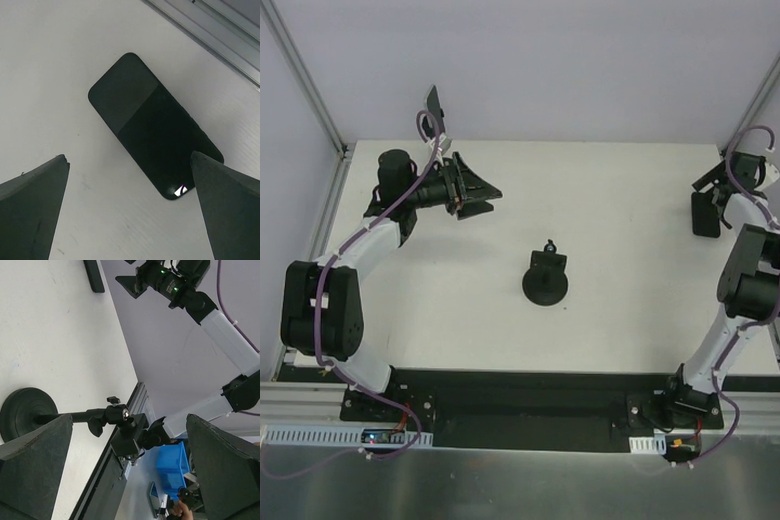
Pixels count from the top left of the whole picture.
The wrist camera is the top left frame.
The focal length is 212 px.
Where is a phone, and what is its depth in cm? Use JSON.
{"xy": [155, 124], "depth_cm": 21.1}
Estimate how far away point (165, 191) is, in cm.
21.3
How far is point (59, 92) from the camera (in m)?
0.252
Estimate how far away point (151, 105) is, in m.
0.210
